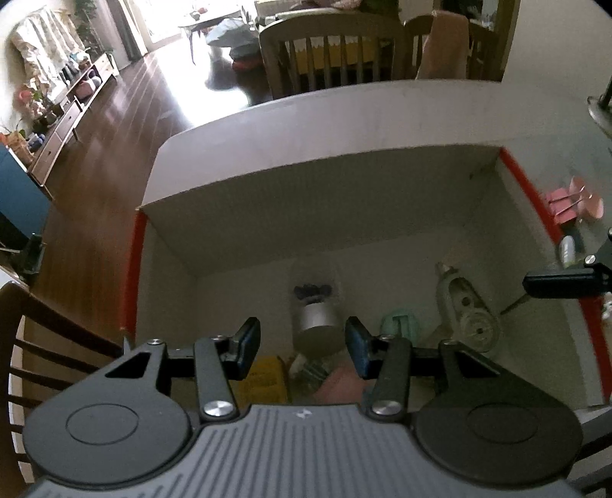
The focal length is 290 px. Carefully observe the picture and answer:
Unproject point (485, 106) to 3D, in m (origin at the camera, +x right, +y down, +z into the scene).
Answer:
(0.329, -0.270, 0.393)

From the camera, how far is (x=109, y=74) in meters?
2.572

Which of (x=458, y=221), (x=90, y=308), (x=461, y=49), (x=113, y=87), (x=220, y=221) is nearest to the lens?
(x=220, y=221)

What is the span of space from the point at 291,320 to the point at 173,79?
301.9 centimetres

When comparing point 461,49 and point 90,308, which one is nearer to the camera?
point 461,49

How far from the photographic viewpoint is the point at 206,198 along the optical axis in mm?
201

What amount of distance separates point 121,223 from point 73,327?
3.761 ft

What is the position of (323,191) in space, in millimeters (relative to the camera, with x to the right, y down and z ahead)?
(15, -48, 215)

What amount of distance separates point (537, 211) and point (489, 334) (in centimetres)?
11.1

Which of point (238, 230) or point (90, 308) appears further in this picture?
point (90, 308)

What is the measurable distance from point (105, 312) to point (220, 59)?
2547 millimetres

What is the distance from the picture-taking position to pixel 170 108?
1955 millimetres

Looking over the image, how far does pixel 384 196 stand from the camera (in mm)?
227

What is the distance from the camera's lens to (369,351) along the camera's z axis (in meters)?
0.108

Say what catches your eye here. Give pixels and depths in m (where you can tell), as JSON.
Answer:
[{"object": "white dispenser", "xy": [467, 310], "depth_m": 0.214}, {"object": "silver cap", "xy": [316, 318]}, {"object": "cardboard box", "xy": [344, 215], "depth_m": 0.238}]

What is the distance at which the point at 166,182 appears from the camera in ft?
1.168

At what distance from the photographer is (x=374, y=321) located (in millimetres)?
233

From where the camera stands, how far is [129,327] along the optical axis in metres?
0.150
